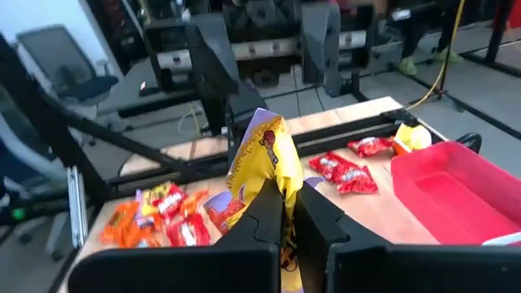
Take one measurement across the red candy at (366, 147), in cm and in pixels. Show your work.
Real size: about 8.8 cm
Edges: (353, 151), (391, 140)
Size in pixels = sqrt((391 - 353)^2 + (151 - 140)^2) = 40 px
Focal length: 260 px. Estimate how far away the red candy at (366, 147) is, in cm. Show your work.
Distance = focal length * real size / size in pixels = 260 * 8.8 / 40 = 57.2 cm
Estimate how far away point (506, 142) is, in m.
1.675
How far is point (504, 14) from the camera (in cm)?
241.6
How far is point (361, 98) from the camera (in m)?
2.500
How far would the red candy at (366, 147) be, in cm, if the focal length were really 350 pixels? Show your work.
Distance = focal length * real size / size in pixels = 350 * 8.8 / 40 = 77.0 cm
